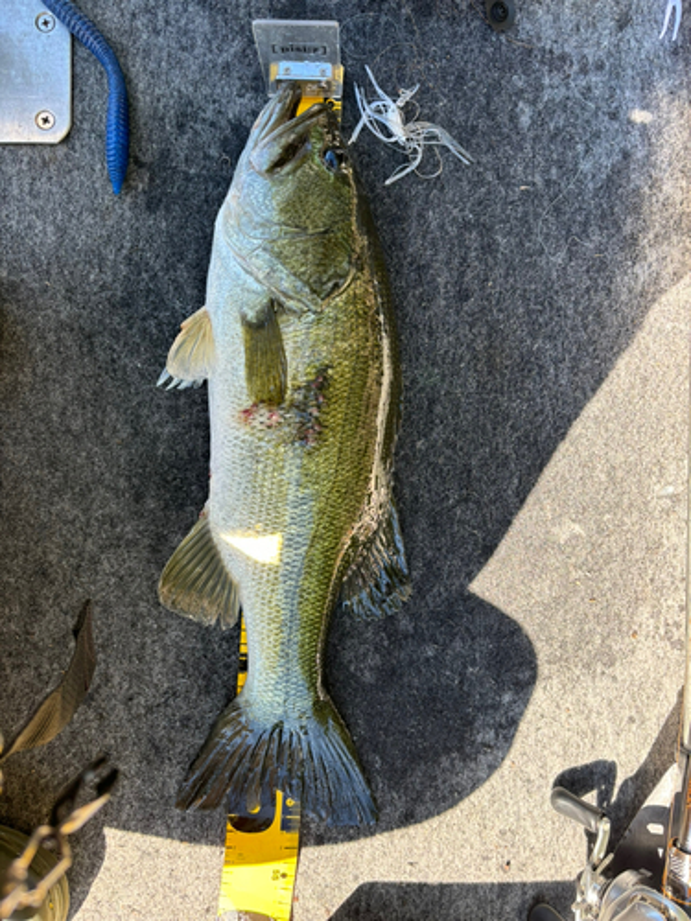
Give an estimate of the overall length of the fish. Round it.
44 centimetres
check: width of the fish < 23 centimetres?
yep
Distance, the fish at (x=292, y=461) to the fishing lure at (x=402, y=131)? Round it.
26 centimetres
